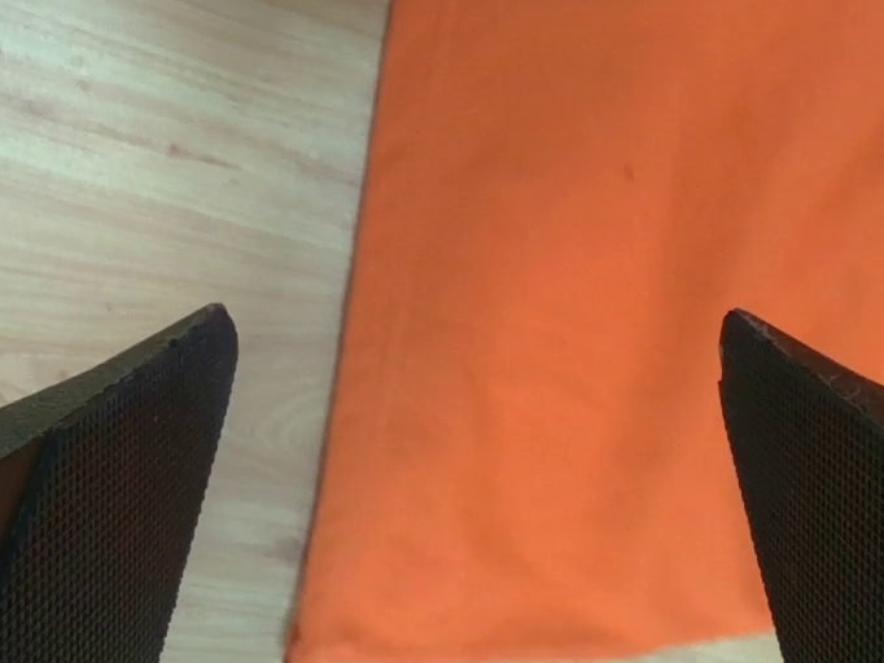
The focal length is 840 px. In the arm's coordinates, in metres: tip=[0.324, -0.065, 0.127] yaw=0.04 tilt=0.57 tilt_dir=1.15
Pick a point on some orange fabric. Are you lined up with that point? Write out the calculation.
Orange fabric: pixel (839, 70)
Spot straight below the gripper: (370, 142)
Offset right in the picture: about 0.164 m
Offset up in the picture: about 0.015 m
Picture right, in the arm's axes = (cos(yaw), sin(yaw)) = (cos(0.04), sin(0.04)) = (0.999, 0.040)
Picture up, in the arm's axes = (-sin(yaw), cos(yaw)) = (-0.040, 0.999)
Move = offset right * picture right + offset up * picture up = 0.164 * (0.999, 0.040) + 0.015 * (-0.040, 0.999) = (0.163, 0.022) m
Target = tip + move = (0.324, -0.065) + (0.163, 0.022) = (0.487, -0.043) m
Length of the move = sqrt(0.163^2 + 0.022^2) = 0.164 m
Lined up (within 0.02 m)? 0.164 >= 0.02, so no
